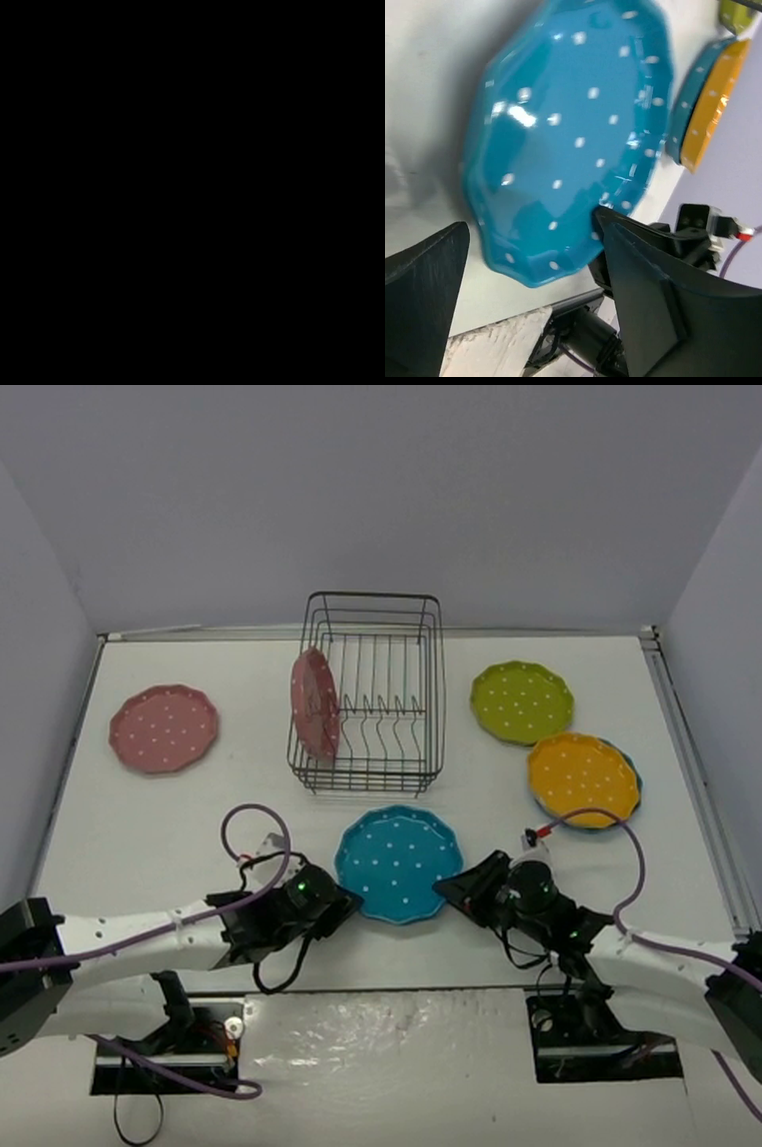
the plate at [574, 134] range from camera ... 22 cm
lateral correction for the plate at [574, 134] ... right
